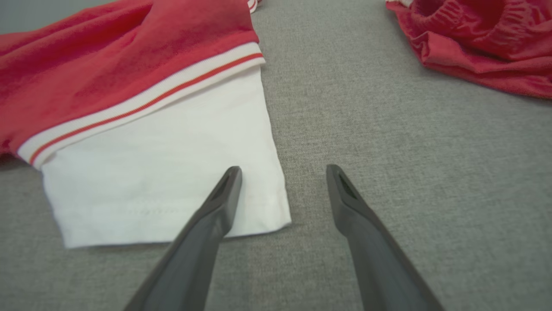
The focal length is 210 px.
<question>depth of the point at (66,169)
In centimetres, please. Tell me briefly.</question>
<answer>Roughly 10.5 cm from the viewpoint.</answer>
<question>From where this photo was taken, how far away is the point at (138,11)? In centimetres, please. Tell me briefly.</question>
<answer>It's about 18.8 cm away.</answer>
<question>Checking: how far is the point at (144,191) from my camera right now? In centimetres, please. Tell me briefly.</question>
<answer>10.2 cm.</answer>
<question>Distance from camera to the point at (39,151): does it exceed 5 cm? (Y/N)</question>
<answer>Y</answer>
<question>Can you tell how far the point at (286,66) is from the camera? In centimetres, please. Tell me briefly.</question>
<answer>Maybe 16.2 cm.</answer>
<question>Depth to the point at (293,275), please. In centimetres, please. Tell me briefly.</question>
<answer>About 8.8 cm from the camera.</answer>
